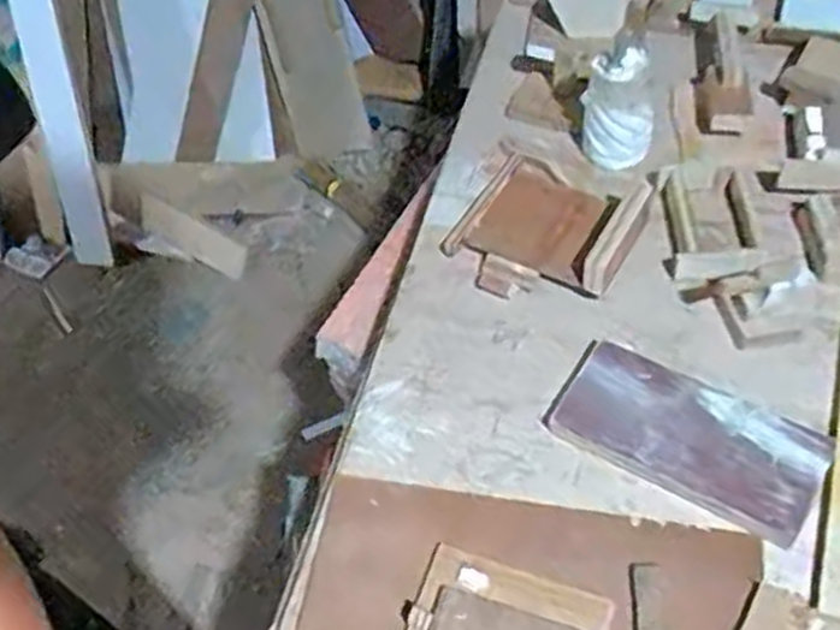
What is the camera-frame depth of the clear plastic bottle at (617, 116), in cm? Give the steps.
Edge pixels: (608, 51), (611, 170)
Physical size parallel to the image plane ≈ 11.3 cm
Apparent size = √((611 - 608)² + (170 - 51)²) = 119 px
Focal length ≈ 880 px
Distance from the camera = focal length · physical size / apparent size = 880 · 11.3 / 119 = 83.6 cm
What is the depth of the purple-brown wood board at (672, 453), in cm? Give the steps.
Edge pixels: (569, 377), (814, 498)
Physical size parallel to the image plane ≈ 21.0 cm
Apparent size = √((814 - 569)² + (498 - 377)²) = 273 px
Distance from the camera = focal length · physical size / apparent size = 880 · 21.0 / 273 = 67.7 cm
